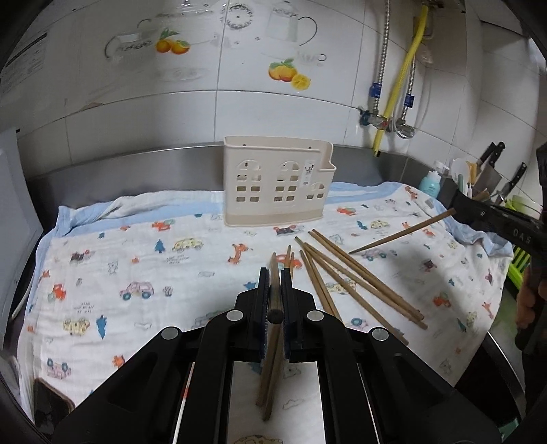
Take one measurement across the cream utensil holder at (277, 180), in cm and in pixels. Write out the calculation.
True span ≈ 15.5 cm
Opposite edges: (279, 137), (279, 223)
Span in pixels = 223 - 137 = 86 px
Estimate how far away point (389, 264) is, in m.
0.323
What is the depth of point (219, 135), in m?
0.393
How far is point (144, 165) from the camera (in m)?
0.335
